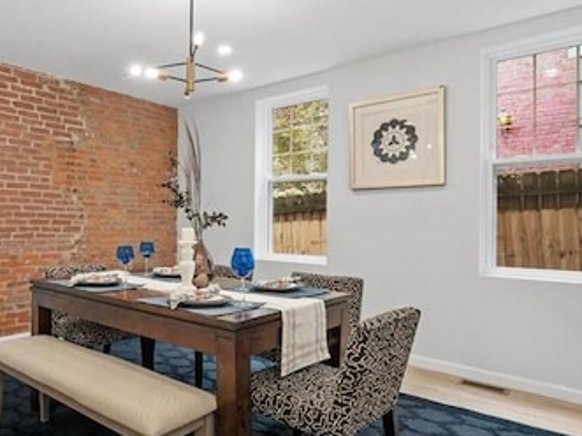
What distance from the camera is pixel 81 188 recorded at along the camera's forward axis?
14.1 feet

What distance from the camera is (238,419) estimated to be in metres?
1.66

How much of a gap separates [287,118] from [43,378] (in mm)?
3593

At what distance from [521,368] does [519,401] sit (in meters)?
0.28

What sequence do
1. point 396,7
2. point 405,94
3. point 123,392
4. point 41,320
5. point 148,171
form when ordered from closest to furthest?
point 123,392
point 41,320
point 396,7
point 405,94
point 148,171

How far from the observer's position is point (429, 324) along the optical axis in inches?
152

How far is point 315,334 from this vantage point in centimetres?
205

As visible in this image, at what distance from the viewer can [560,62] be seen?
141 inches

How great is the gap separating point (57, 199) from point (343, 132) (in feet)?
8.82

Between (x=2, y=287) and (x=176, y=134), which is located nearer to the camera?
(x=2, y=287)

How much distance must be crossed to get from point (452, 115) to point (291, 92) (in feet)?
4.94

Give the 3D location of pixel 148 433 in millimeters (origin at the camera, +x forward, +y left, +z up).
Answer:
(1441, 470, -702)

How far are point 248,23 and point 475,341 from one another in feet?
9.09

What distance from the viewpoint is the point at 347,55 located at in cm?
401

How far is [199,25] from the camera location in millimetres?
3209

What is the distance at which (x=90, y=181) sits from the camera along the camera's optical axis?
4374mm

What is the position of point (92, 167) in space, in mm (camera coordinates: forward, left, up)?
(4388, 2012, 509)

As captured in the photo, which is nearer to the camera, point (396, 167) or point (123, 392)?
point (123, 392)

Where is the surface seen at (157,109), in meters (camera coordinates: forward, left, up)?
(5.13, 1.55, 1.23)

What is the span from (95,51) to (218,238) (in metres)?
2.32

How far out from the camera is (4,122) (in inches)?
143

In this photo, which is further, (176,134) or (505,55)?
(176,134)

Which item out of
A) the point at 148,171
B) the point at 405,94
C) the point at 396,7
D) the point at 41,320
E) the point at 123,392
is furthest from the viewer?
the point at 148,171
